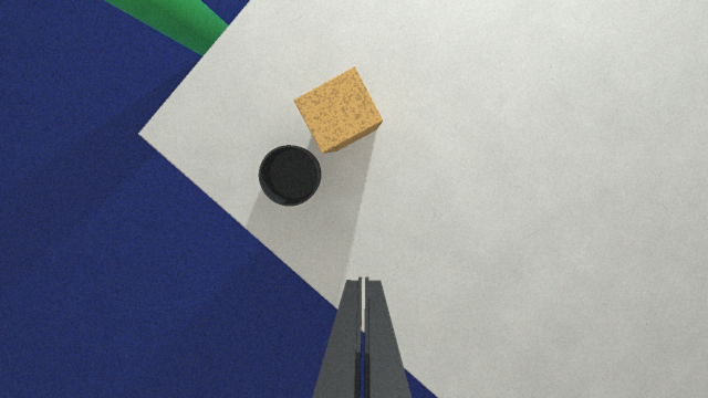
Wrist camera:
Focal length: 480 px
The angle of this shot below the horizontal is 84°.
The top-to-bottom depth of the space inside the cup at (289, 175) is 43 millimetres.
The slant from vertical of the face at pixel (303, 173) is 90°.
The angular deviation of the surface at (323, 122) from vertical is 90°.
